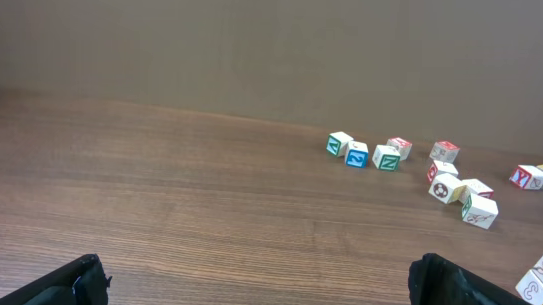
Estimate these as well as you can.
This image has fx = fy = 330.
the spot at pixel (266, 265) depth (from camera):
318 millimeters.
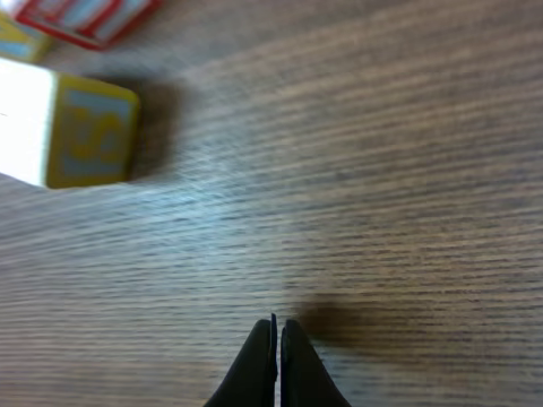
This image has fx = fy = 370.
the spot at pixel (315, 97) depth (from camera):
97 millimeters.
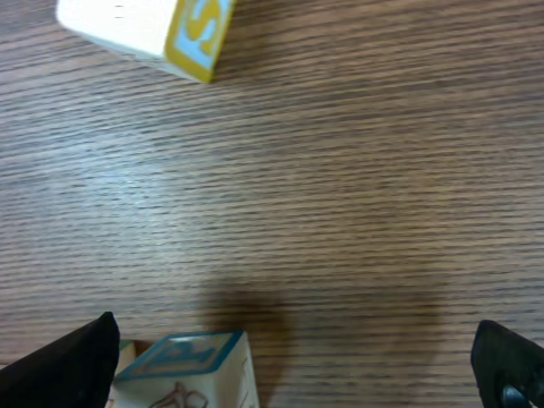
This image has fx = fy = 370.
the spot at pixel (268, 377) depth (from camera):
120 millimeters.
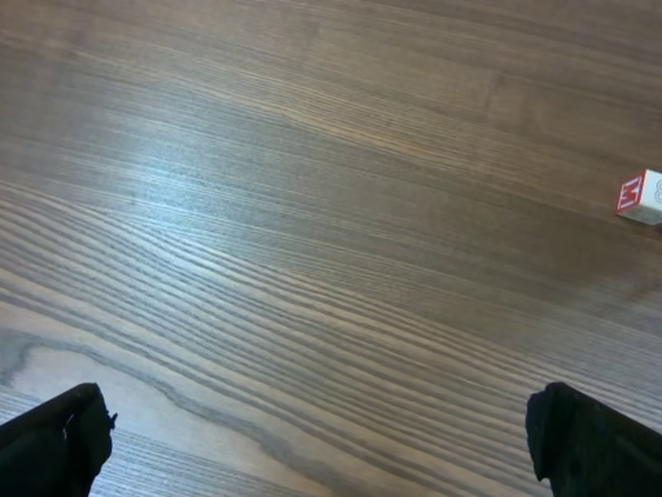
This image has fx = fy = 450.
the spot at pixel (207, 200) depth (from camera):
364 millimeters.
